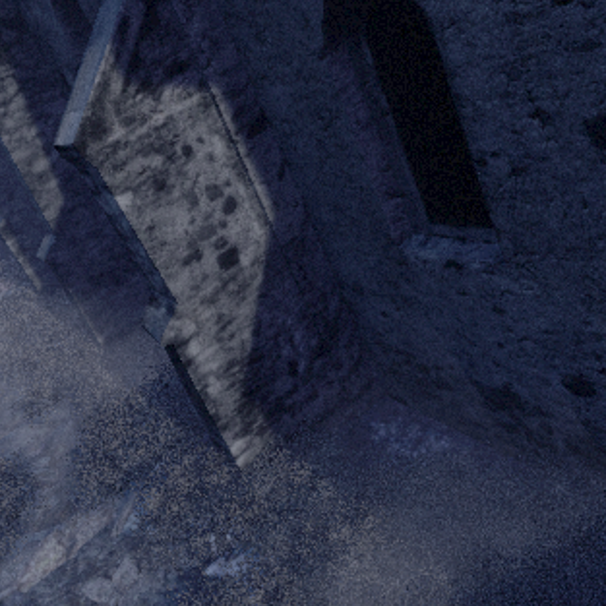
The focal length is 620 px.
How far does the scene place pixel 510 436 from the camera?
571 cm

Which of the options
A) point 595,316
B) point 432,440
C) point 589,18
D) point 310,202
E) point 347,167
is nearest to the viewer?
point 589,18

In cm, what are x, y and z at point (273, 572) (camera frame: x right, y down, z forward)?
(-29, 223, 531)

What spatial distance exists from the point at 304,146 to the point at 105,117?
169cm

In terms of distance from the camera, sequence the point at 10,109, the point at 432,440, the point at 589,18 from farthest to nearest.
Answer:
the point at 10,109, the point at 432,440, the point at 589,18

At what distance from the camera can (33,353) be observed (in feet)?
35.9

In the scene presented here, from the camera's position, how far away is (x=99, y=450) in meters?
7.68

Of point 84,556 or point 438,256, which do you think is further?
point 84,556

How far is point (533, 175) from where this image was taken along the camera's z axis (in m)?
3.81

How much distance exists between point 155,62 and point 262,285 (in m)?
2.23

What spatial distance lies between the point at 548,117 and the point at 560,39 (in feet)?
1.39

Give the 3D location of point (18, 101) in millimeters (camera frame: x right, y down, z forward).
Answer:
(-3993, -2837, 8001)

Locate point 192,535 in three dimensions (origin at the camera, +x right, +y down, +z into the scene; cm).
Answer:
(-112, 227, 609)

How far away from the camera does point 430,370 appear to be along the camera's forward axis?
19.8ft

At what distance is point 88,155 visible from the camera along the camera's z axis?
4.67 metres

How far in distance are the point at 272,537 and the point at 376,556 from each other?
94 centimetres

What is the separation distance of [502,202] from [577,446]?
2.08 m

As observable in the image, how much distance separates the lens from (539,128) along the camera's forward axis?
11.8ft

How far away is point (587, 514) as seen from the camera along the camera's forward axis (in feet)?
16.2

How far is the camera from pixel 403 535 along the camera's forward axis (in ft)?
16.1

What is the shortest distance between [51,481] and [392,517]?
4.74 m

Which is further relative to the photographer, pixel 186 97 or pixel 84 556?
pixel 84 556

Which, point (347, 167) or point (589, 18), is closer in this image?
point (589, 18)
